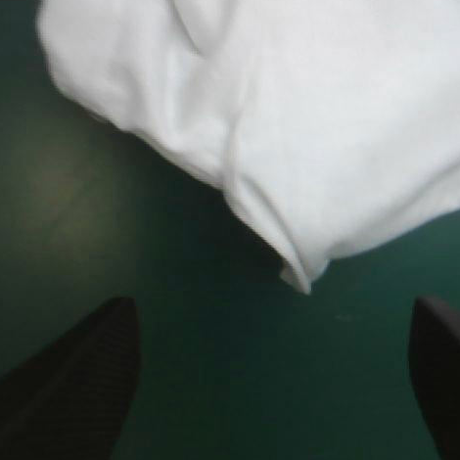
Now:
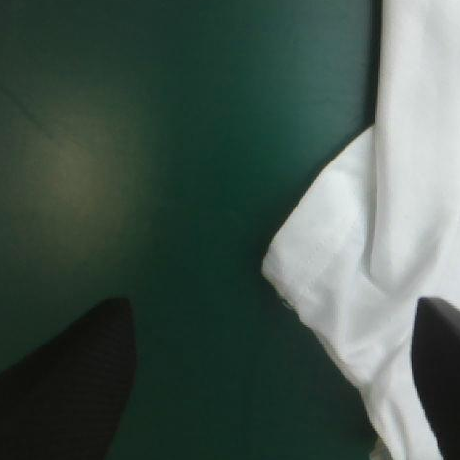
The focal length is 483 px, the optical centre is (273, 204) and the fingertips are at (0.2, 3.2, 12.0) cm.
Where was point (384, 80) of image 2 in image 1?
out of view
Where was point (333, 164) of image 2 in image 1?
out of view
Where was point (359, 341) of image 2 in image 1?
[190, 122]
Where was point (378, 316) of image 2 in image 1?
[201, 82]
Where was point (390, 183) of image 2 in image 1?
out of view
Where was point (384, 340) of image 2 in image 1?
[219, 109]
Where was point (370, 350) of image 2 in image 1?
[207, 129]
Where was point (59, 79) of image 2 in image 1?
out of view
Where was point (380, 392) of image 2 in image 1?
[232, 173]
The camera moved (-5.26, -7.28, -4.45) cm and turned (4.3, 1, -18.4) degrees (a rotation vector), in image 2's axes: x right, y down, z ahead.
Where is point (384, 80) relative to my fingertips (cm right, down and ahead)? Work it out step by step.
Match in image 1: out of view, so can't triangulate
Depth ≈ 19.4 cm
Right of the camera = (x - centre x) * depth / focal length = (384 - 273) * 19.4 / 483 = 4.5 cm
Down from the camera = (y - centre y) * depth / focal length = (80 - 204) * 19.4 / 483 = -5.0 cm
From the fingertips = (right, down, depth) - fingertips = (4.5, -5.0, 19.4) - (0.2, 3.2, 12.0) = (4.3, -8.2, 7.4) cm
Is that point where the fingertips would close? no
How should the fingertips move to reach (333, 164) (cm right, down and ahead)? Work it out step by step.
Match in image 1: out of view, so can't triangulate
Depth ≈ 19.4 cm
Right of the camera = (x - centre x) * depth / focal length = (333 - 273) * 19.4 / 483 = 2.4 cm
Down from the camera = (y - centre y) * depth / focal length = (164 - 204) * 19.4 / 483 = -1.6 cm
From the fingertips = (right, down, depth) - fingertips = (2.4, -1.6, 19.4) - (0.2, 3.2, 12.0) = (2.2, -4.8, 7.4) cm
Is that point where the fingertips would close? no
